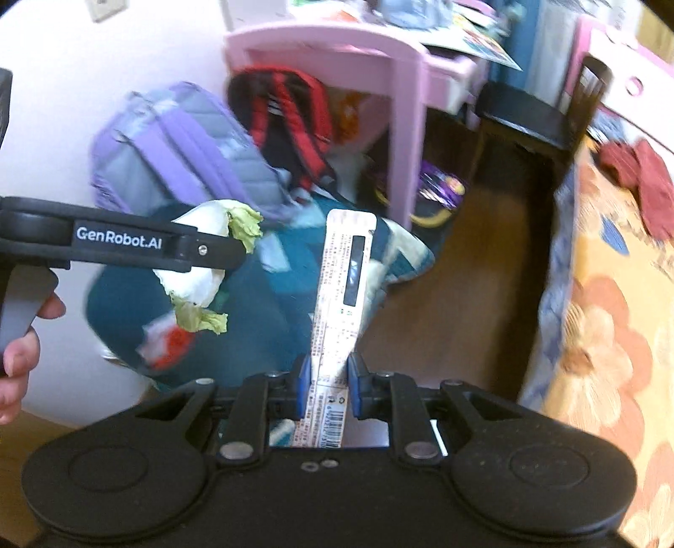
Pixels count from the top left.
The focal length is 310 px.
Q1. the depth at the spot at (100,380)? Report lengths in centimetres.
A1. 68.7 cm

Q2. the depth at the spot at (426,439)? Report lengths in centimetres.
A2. 6.0 cm

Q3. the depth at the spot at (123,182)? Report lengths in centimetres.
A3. 46.5 cm

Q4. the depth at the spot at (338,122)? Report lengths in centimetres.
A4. 102.3 cm

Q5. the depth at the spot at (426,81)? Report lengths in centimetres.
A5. 47.5 cm

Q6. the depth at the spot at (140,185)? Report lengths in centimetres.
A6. 49.0 cm

